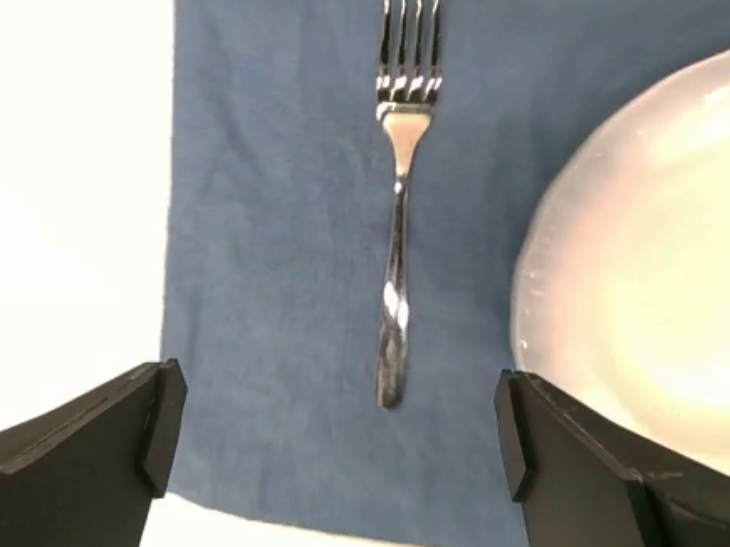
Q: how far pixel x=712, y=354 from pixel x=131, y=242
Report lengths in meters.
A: roughly 0.278 meters
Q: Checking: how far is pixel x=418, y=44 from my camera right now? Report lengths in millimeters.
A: roughly 279 millimeters
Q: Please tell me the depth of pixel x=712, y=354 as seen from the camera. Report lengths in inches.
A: roughly 11.9 inches
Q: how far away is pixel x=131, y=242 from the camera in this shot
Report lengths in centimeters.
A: roughly 31.7 centimeters
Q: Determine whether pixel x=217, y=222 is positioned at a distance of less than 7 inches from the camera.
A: no
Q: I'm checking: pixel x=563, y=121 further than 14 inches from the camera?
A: no
